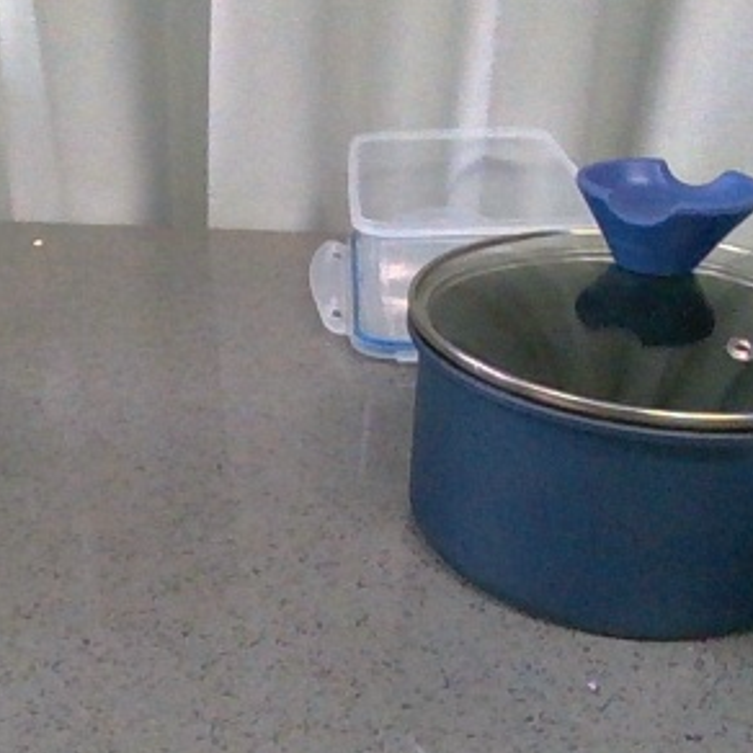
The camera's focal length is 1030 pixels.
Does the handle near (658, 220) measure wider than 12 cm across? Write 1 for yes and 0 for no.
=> 0
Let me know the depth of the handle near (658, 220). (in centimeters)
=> 32.6 cm
